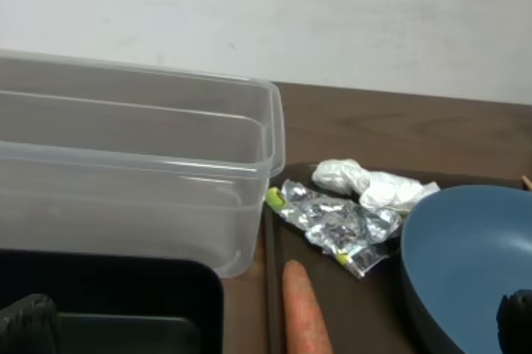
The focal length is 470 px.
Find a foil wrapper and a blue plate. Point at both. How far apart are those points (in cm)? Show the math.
Foil wrapper: pixel (346, 228), depth ≈ 34.9 cm
Blue plate: pixel (496, 240), depth ≈ 36.5 cm
Offset in the image plane ≈ 12.2 cm
Depth offset = 36.5 - 34.9 = 1.6 cm
Distance = √(offset in the image plane² + depth offset²) = √(12.2² + 1.6²) = 12.3 cm
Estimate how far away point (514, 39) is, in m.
0.621
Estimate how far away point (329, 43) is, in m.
0.599
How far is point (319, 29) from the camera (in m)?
0.587
